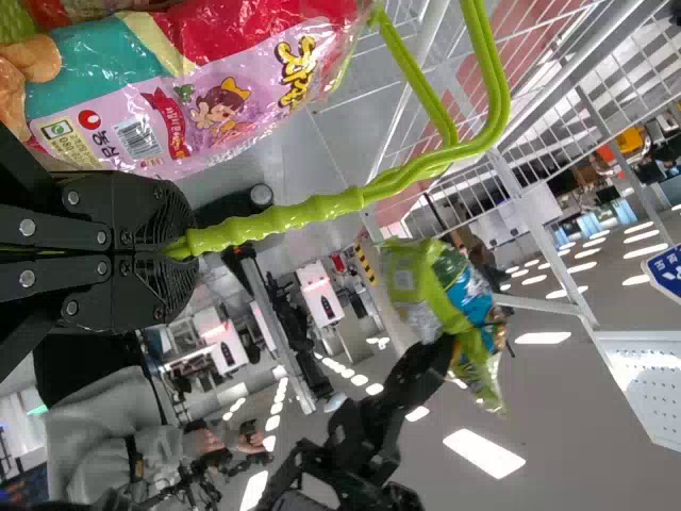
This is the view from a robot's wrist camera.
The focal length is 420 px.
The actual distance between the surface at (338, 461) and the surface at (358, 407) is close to six centimetres.
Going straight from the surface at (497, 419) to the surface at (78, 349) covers three hundred fifty-six centimetres.
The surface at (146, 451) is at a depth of one hundred thirty-five centimetres.
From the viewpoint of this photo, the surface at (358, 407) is forty-four centimetres away.
